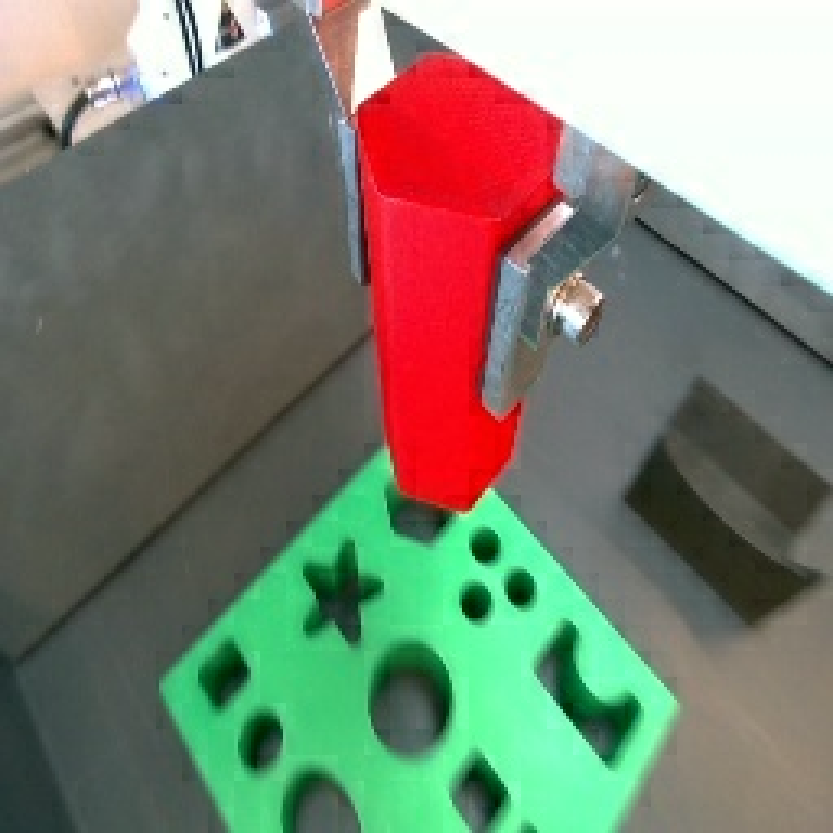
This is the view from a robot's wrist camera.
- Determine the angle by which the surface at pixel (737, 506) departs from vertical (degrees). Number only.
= 79
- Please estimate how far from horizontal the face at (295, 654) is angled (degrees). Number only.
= 0
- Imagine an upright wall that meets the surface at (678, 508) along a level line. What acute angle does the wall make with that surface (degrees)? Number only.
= 1
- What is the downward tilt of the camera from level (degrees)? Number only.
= 55
